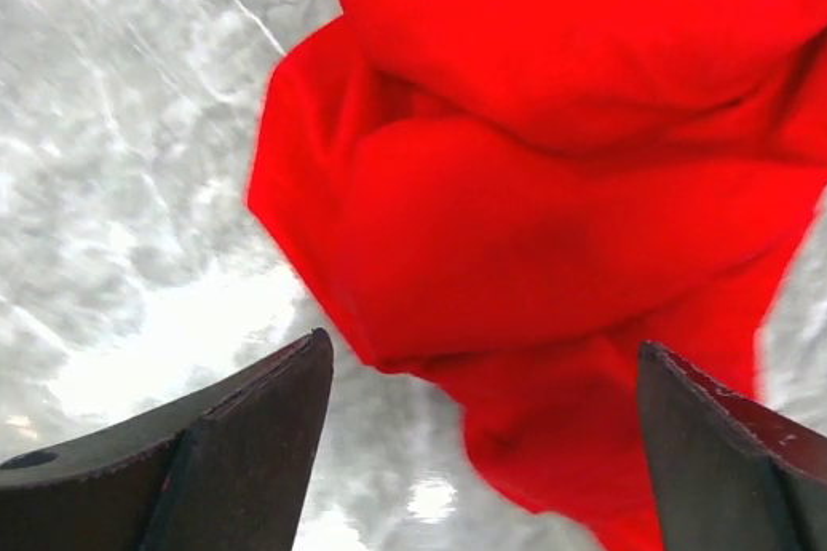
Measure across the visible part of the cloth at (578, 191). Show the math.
Real size ≈ 21.3 cm
Opposite edges: (275, 73), (784, 272)
Size in the image = √((784 - 275)² + (272 - 73)²) = 547 px
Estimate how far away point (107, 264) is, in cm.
22.4
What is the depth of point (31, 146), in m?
0.217
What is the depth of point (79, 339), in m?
0.222
